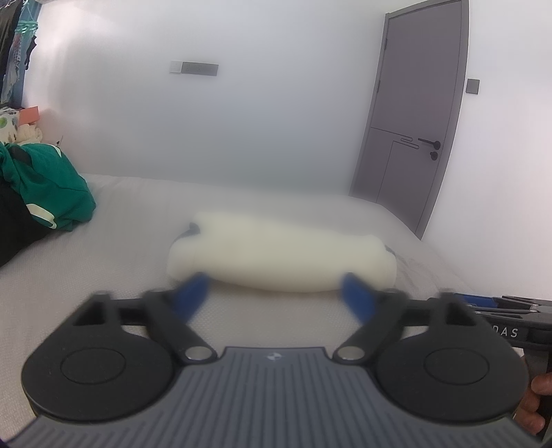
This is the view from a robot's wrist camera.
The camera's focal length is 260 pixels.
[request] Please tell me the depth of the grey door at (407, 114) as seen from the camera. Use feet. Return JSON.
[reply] {"result_ft": 4.3}
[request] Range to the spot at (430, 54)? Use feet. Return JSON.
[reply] {"result_ft": 3.6}
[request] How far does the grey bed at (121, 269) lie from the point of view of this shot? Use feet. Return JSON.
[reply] {"result_ft": 1.6}
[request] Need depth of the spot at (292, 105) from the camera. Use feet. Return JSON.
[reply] {"result_ft": 5.3}
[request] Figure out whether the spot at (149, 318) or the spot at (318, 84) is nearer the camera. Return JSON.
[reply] {"result": "spot at (149, 318)"}
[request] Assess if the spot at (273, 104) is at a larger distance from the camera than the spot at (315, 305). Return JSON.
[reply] {"result": true}
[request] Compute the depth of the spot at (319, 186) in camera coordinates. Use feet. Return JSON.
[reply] {"result_ft": 6.1}
